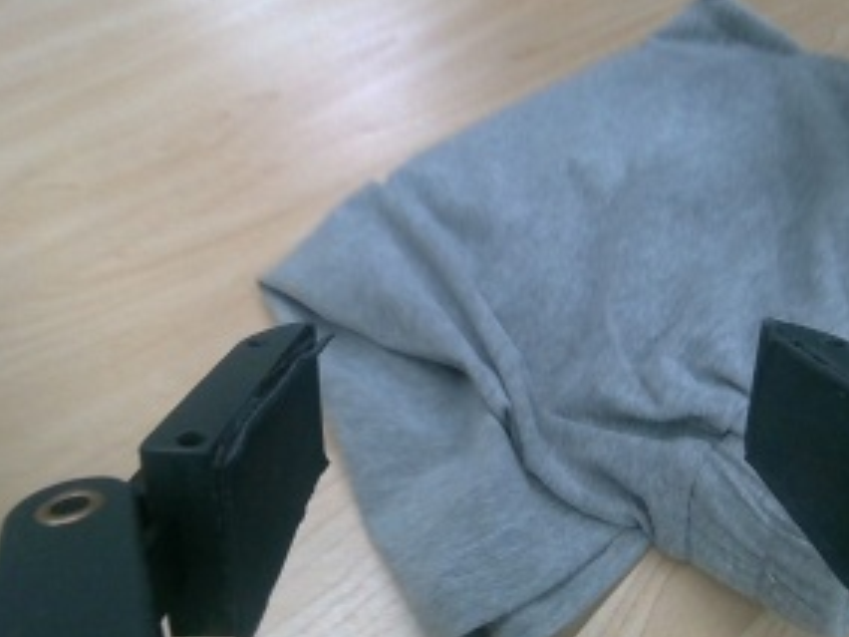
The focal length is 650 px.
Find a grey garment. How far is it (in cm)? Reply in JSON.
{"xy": [671, 339], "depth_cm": 18.8}
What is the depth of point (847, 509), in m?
0.073
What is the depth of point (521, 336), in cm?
20.6
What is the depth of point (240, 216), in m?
0.266
